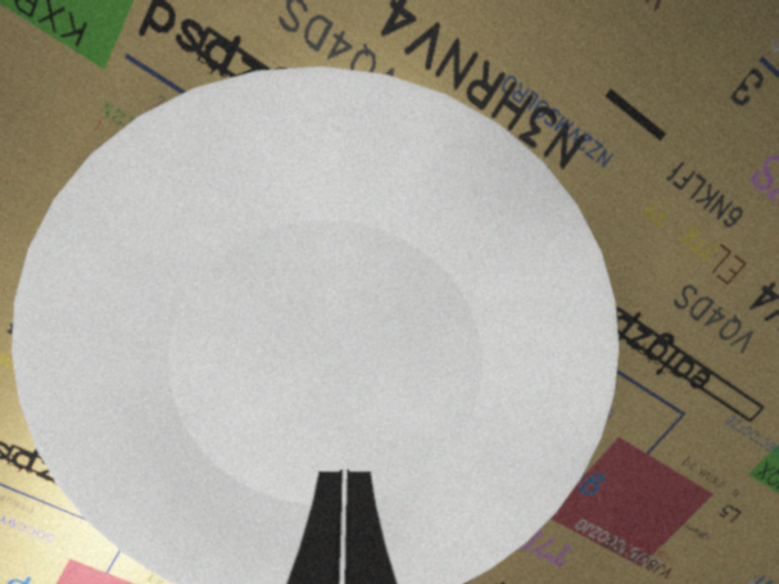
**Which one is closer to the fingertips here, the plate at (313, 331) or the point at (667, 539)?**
The plate

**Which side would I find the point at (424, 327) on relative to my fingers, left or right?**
Right

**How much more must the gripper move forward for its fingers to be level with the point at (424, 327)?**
8 cm

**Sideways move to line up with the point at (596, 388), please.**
Right 12 cm

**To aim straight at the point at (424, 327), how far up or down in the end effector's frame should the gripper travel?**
Up 2 cm

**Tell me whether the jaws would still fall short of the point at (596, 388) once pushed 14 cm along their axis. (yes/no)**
No

